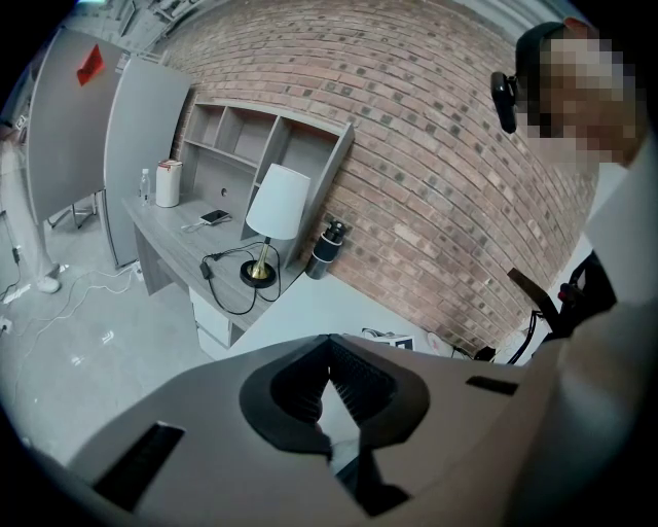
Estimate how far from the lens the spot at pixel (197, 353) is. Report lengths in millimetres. Around 686 millimetres.
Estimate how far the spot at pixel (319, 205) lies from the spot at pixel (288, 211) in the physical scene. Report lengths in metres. Straight line: 0.259 metres.
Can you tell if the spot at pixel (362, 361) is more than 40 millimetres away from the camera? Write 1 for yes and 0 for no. 1
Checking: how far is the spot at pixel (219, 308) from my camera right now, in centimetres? Around 37.7 centimetres.
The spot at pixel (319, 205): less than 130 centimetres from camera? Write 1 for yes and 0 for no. 1
